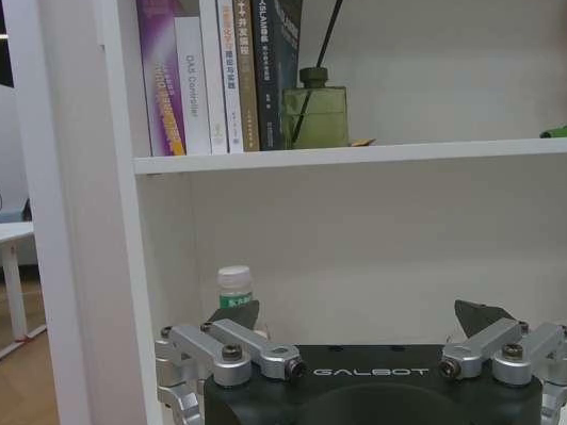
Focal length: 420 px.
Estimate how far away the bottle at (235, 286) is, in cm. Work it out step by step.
Actual size: about 3.9 cm
Edges: (220, 288), (252, 284)
Size in the image = sqrt((252 - 220)^2 + (288 - 284)^2) = 32 px
Distance from the camera = focal length * actual size / size in the image = 420 * 3.9 / 32 = 51.2 cm
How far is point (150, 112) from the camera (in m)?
0.52
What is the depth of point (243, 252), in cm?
73.6
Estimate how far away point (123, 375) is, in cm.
74.9
